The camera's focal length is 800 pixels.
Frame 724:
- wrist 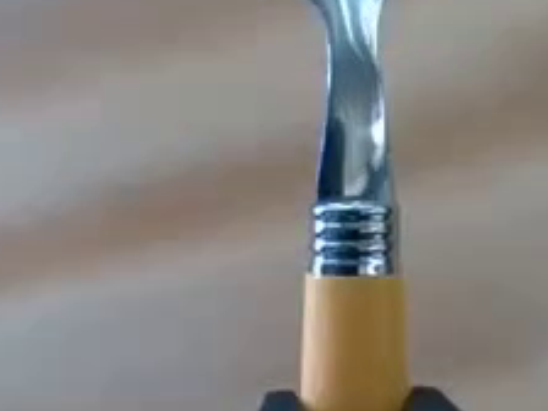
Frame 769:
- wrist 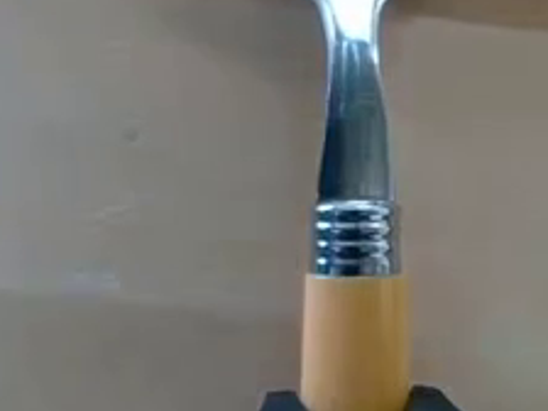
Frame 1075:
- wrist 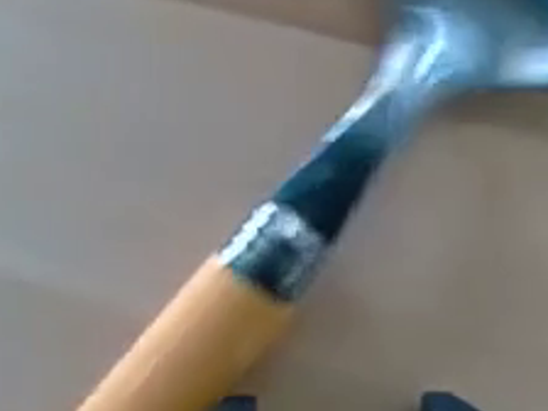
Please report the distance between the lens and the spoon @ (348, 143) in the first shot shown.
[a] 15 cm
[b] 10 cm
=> [b] 10 cm
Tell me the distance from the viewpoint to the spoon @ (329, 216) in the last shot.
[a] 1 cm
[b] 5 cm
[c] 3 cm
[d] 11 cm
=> [d] 11 cm
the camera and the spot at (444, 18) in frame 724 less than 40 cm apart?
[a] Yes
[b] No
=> [a] Yes
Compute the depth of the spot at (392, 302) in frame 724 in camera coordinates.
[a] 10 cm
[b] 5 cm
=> [a] 10 cm
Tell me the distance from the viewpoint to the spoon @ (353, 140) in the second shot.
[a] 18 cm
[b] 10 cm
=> [b] 10 cm
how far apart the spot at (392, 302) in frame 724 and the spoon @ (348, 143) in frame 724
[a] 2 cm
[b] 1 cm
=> [a] 2 cm
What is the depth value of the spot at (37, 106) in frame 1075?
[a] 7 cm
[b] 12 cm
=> [b] 12 cm
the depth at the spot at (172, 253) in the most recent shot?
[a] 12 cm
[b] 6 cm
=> [a] 12 cm
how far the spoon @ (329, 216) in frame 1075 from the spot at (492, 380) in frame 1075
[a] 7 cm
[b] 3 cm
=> [b] 3 cm
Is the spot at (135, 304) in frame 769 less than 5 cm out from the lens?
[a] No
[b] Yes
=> [a] No
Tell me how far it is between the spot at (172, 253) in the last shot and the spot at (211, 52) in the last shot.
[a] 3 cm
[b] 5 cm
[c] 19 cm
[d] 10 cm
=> [a] 3 cm
